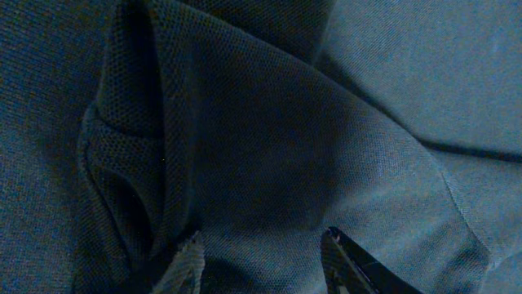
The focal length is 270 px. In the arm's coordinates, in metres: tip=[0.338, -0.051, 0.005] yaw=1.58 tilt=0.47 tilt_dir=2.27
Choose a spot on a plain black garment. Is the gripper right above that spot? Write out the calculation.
Plain black garment: at (267, 121)
Spot straight below the gripper: (251, 230)
Gap right in the picture ≈ 0.006 m
Gap up in the picture ≈ 0.042 m
Picture right, in the arm's axes = (cos(yaw), sin(yaw)) = (cos(1.58), sin(1.58)) = (-0.009, 1.000)
Picture up, in the arm's axes = (-sin(yaw), cos(yaw)) = (-1.000, -0.009)
Move = gap right · picture right + gap up · picture up = 0.006 · (-0.009, 1.000) + 0.042 · (-1.000, -0.009) = (-0.042, 0.006) m
New position = tip + move = (0.338, -0.051) + (-0.042, 0.006) = (0.296, -0.045) m
Length of the move = √((-0.042)² + 0.006²) = 0.042 m
Lined up (within 0.02 m)? 0.042 ≥ 0.02, so no
